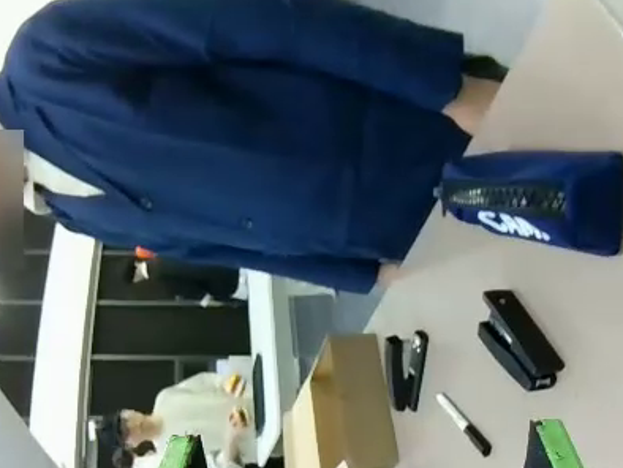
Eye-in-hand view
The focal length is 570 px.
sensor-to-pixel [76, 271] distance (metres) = 6.198
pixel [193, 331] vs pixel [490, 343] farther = pixel [193, 331]
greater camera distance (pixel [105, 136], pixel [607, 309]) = pixel [105, 136]
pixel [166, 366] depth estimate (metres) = 6.212
